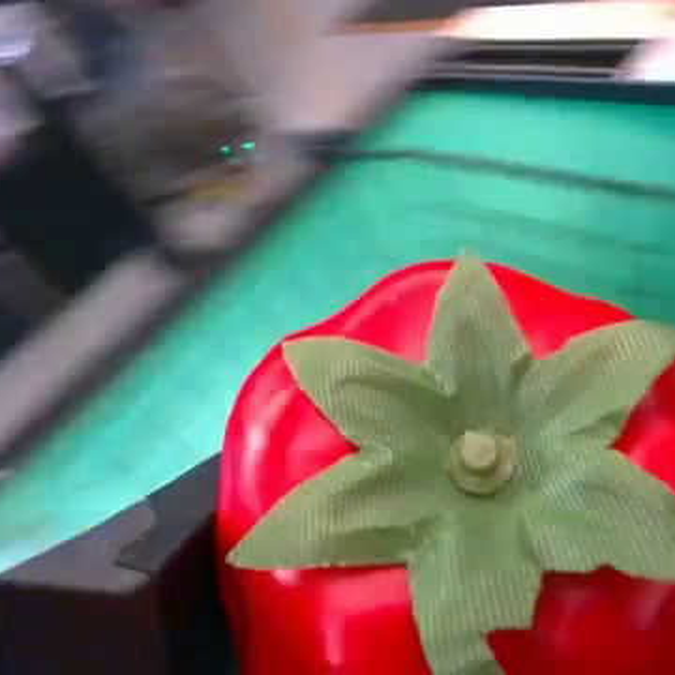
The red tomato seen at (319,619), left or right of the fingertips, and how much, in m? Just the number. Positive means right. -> -0.019
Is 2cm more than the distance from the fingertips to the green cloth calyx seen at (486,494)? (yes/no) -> No.
